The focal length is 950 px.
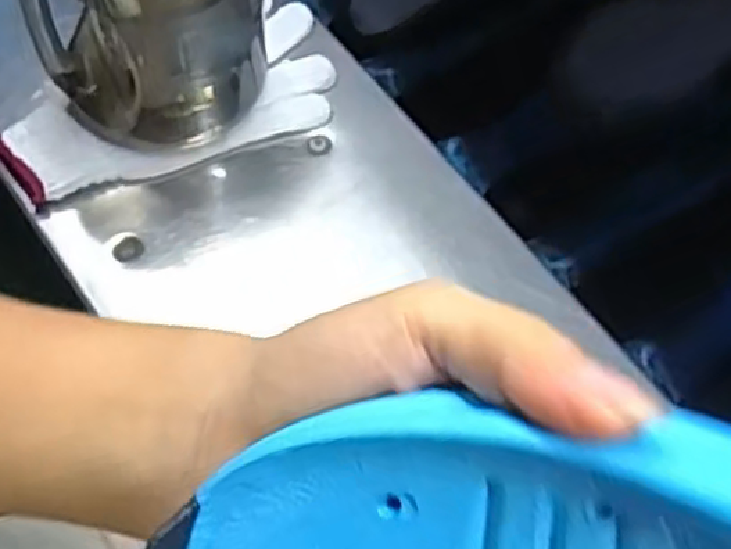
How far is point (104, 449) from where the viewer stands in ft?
0.751

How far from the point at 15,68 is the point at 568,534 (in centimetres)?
55.7

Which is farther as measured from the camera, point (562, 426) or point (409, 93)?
point (409, 93)

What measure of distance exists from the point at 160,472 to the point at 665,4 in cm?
52.9

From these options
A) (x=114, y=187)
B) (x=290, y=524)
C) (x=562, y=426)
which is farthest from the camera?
(x=114, y=187)

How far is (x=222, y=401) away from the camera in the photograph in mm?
222

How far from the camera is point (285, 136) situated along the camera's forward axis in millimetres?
619

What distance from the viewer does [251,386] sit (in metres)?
0.219

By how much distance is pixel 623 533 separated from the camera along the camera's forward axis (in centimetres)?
18.5

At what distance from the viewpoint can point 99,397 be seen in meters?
0.235

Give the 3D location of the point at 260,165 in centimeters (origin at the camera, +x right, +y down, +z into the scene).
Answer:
(-6.8, -7.1, 61.9)

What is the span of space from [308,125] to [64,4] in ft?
0.617

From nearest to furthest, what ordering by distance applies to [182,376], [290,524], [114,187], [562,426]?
[562,426]
[290,524]
[182,376]
[114,187]

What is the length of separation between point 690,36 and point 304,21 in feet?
0.851

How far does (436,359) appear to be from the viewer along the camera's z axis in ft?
0.650

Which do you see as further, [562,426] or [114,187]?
[114,187]

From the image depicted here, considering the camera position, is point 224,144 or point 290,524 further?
point 224,144

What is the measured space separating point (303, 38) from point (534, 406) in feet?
1.687

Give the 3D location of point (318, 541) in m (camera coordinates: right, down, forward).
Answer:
(-0.010, 0.055, 0.202)

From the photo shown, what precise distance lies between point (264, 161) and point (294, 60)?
0.078 m

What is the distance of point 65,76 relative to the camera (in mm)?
586

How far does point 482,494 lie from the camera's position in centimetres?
19.2

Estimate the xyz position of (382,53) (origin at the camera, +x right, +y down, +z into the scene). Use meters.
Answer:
(0.013, -0.168, 0.717)
